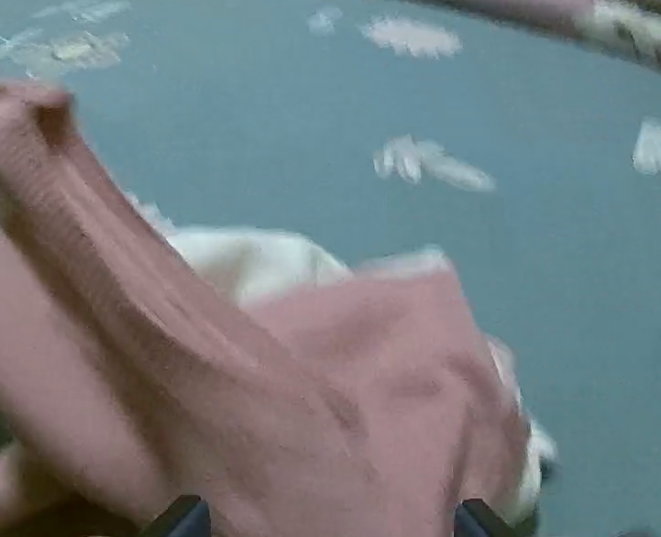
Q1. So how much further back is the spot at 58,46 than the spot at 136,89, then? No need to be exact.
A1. About 0.15 m.

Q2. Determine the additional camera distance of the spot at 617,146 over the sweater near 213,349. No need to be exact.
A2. About 0.48 m.

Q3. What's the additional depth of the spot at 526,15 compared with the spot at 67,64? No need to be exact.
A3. About 0.22 m.

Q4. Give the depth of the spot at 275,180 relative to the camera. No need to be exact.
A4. About 0.59 m.

